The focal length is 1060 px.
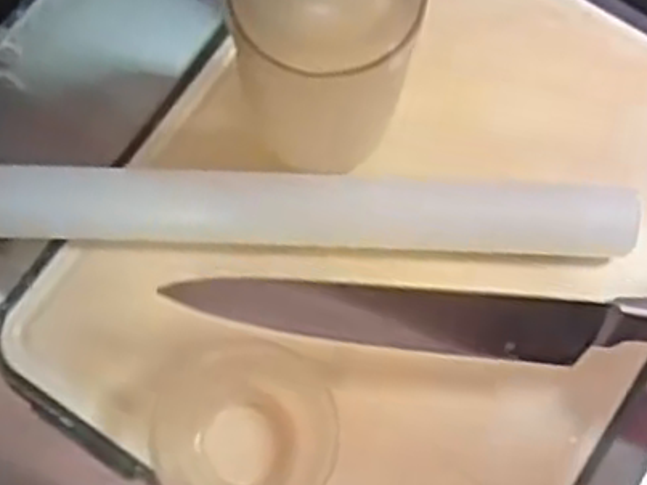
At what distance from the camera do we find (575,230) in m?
0.561

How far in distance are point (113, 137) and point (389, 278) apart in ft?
1.100

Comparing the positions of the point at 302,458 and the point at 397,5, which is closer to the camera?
the point at 397,5

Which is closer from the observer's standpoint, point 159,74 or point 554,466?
point 554,466

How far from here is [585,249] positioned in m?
0.566

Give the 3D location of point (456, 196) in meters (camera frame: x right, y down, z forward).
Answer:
(0.070, -0.024, 0.560)

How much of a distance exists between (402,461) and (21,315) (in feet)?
0.704

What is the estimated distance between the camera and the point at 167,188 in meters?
0.559

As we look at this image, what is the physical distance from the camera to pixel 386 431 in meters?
0.557

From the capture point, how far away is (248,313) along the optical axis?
1.605 feet

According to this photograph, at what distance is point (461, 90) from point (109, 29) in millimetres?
297

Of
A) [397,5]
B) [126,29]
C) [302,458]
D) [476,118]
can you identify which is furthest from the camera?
[126,29]

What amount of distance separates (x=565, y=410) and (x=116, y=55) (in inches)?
16.97

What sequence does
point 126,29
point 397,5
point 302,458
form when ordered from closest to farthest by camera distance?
1. point 397,5
2. point 302,458
3. point 126,29

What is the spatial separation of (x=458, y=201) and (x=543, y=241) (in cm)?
5.0

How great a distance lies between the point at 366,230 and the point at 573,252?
0.111 meters

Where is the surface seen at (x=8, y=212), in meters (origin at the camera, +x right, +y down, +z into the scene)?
(-0.166, -0.016, 0.553)

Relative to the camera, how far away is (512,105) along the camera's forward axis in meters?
0.607

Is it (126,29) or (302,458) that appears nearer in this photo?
(302,458)

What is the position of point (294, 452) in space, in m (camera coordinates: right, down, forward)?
(-0.015, 0.105, 0.533)

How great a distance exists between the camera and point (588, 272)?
1.914 feet

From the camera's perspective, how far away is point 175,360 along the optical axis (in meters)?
0.562

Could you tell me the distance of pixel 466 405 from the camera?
0.560 m
